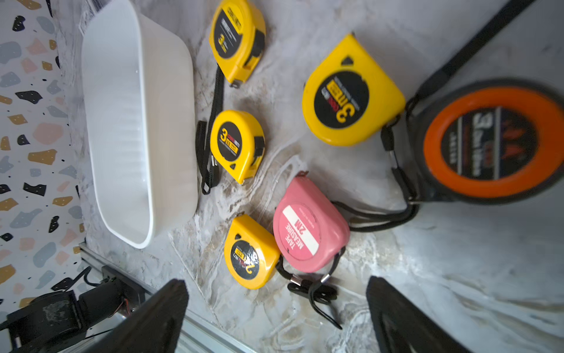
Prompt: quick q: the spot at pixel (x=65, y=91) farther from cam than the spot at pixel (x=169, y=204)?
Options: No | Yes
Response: Yes

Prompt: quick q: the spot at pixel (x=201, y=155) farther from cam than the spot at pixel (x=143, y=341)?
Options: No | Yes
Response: Yes

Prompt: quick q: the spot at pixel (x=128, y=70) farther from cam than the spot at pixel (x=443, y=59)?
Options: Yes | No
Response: Yes

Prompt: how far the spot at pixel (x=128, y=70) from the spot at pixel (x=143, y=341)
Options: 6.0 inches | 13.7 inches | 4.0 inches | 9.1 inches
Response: 13.7 inches

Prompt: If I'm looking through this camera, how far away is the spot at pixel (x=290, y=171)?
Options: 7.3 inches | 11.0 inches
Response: 7.3 inches

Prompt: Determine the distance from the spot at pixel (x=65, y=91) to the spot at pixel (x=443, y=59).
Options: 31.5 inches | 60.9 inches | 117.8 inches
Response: 31.5 inches

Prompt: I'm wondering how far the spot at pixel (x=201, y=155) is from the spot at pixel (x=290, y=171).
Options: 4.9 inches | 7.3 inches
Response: 4.9 inches

